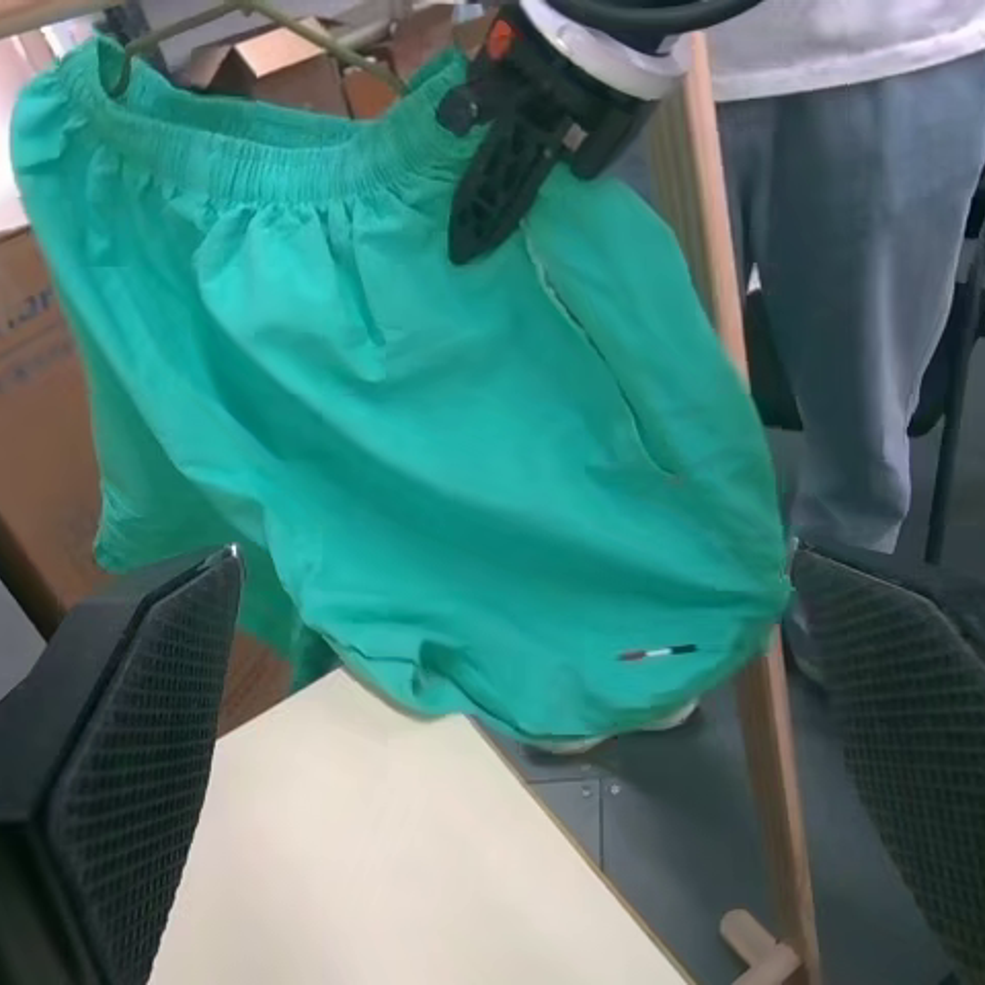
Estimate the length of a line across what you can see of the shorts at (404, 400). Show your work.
Real size ≈ 27.2 cm
Edges: (385, 114), (426, 716)
Apparent size = √((426 - 385)² + (716 - 114)²) = 603 px
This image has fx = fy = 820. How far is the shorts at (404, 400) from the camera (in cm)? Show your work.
Depth = focal length · real size / apparent size = 820 · 27.2 / 603 = 37.0 cm
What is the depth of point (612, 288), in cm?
35.0
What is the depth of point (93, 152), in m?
0.400
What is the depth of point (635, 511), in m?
0.398
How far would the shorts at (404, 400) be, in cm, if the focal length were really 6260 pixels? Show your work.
Depth = focal length · real size / apparent size = 6260 · 27.2 / 603 = 282.4 cm
